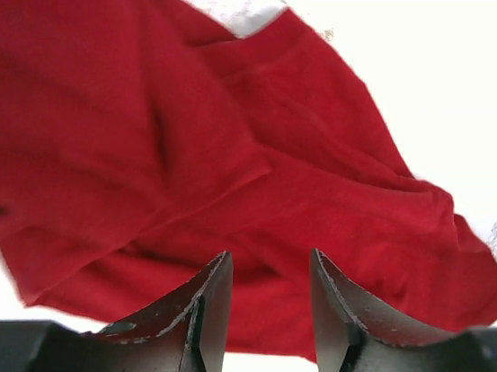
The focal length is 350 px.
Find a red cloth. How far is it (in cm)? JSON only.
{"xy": [153, 143], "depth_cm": 16.5}
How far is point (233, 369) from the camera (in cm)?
27.5
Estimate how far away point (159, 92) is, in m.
0.167
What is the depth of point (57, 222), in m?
0.172
